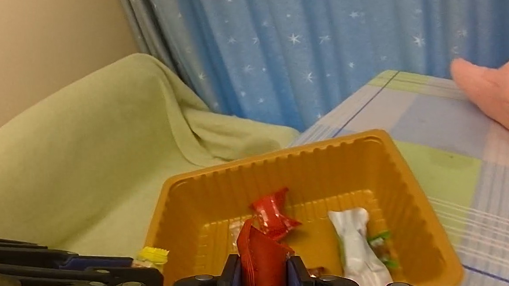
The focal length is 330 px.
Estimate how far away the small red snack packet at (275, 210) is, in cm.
37.5
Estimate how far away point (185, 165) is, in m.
1.210
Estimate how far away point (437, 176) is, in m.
0.369
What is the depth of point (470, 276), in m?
0.259
